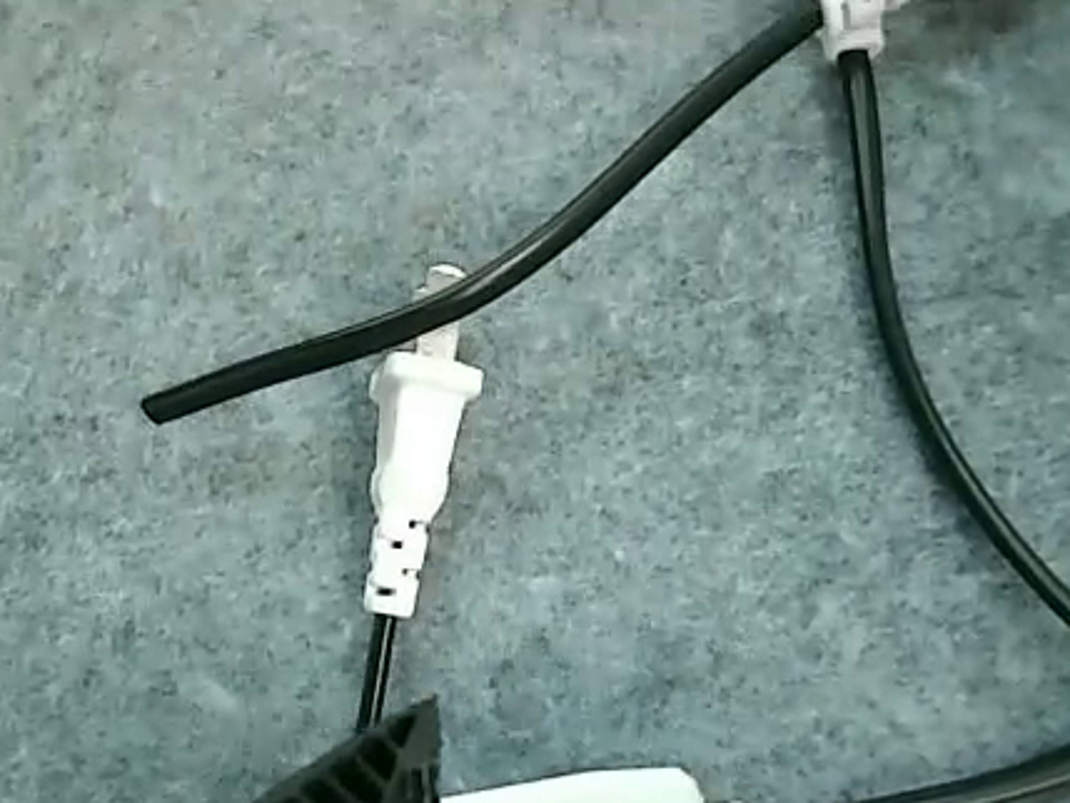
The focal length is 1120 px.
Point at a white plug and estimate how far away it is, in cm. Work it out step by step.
Position in the image: (420, 392)
Opposite edges: (364, 591), (442, 331)
Size in the image = sqrt((442 - 364)**2 + (591 - 331)**2) = 271 px
Real size ~ 4.1 cm
Depth = focal length * real size / size in the image = 1120 * 4.1 / 271 = 16.9 cm
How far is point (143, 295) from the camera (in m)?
0.197
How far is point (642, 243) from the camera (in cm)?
18.5
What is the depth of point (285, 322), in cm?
19.2
